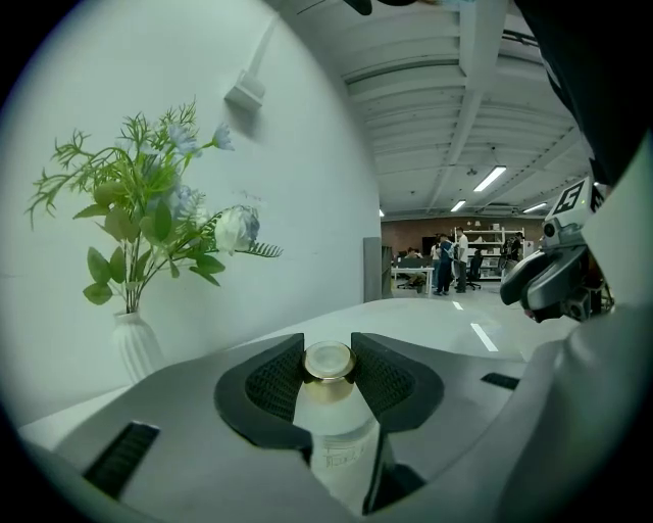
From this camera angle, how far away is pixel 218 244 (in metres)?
0.11

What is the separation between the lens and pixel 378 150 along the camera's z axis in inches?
97.00

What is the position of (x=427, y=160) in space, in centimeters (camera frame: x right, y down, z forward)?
(210.2, -211.6, 260.2)

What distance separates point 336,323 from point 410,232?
16.538ft

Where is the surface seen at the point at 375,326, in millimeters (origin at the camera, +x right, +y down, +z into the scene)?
(131, 180, 392)

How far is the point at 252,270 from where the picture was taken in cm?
33.6

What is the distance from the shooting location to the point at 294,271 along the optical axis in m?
0.47

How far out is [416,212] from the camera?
14.604 feet

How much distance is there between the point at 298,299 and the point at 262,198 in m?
0.32

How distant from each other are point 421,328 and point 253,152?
2.034 ft

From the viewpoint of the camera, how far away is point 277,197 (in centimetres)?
40.2

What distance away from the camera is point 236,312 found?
0.955 ft

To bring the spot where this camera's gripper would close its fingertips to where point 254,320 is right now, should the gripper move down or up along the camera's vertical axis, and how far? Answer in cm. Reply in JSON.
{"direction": "down", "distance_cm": 8.8}

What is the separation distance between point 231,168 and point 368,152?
78.49 inches

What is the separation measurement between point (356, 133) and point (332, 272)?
141.4cm

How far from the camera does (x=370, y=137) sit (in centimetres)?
199.3

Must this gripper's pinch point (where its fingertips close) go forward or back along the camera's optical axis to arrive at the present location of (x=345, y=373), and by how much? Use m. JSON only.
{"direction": "back", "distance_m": 0.035}

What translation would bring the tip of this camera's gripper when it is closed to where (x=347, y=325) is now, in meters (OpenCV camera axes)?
(0.047, 0.129, 0.302)

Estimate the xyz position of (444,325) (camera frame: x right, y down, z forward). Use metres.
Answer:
(0.314, 0.175, 0.339)

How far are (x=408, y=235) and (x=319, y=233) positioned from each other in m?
4.83

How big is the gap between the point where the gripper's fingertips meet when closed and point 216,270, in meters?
0.16

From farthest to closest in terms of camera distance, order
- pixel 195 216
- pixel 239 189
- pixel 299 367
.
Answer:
pixel 239 189 > pixel 195 216 > pixel 299 367

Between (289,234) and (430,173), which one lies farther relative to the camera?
(430,173)

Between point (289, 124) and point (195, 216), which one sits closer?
point (195, 216)

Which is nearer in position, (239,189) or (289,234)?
(239,189)

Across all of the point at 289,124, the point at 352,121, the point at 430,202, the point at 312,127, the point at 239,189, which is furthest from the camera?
the point at 430,202

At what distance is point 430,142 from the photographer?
2036 mm
